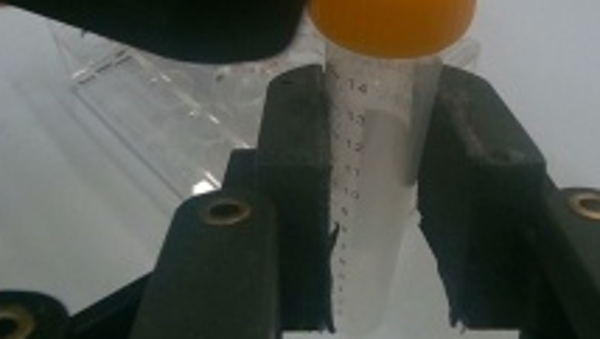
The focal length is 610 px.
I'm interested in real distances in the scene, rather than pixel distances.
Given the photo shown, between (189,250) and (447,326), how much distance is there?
0.156m

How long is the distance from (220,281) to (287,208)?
1.6cm

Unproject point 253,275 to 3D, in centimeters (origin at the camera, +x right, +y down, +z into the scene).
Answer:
(-0.5, 1.1, 6.3)

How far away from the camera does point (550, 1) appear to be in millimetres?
311

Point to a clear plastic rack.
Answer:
(158, 88)

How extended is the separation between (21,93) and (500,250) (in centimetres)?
25.2

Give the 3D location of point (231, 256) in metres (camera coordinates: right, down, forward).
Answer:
(-0.007, 0.009, 0.066)

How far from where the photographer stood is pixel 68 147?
0.841ft

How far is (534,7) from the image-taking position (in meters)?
0.308

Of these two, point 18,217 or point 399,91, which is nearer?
point 399,91

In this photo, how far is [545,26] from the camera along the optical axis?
0.298 metres

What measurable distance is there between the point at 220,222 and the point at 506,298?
0.041 meters

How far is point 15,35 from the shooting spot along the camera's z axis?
30.1cm

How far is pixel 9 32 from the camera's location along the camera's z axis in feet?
0.990

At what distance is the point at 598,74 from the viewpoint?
10.86 inches

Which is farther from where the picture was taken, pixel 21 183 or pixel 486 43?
pixel 486 43

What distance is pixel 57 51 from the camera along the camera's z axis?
0.293 m

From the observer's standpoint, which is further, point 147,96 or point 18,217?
point 147,96
